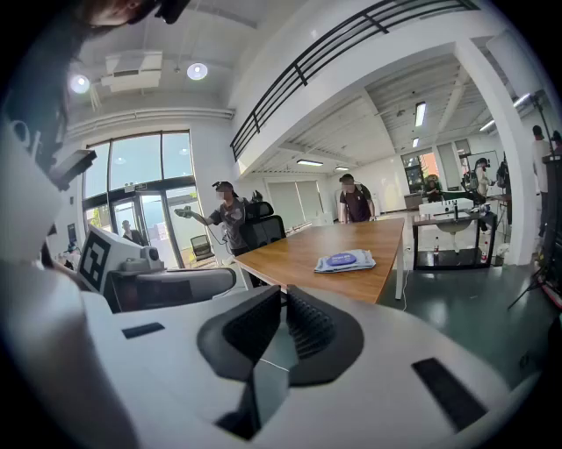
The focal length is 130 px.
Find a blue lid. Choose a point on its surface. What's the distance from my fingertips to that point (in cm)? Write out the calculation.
Where the fingertips would meet: at (273, 282), depth: about 10.7 cm
Blue lid: at (344, 258), depth: about 48.6 cm
Ahead = object depth - fingertip depth = 48.6 - 10.7 = 37.9 cm
Right of the fingertips: about 25.6 cm
Down from the fingertips: about 9.7 cm
Distance = sqrt(ahead^2 + right^2 + down^2) = sqrt(37.9^2 + 25.6^2 + 9.7^2) = 46.8 cm
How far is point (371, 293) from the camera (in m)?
0.293
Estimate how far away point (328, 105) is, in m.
1.486
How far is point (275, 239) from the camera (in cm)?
147.8
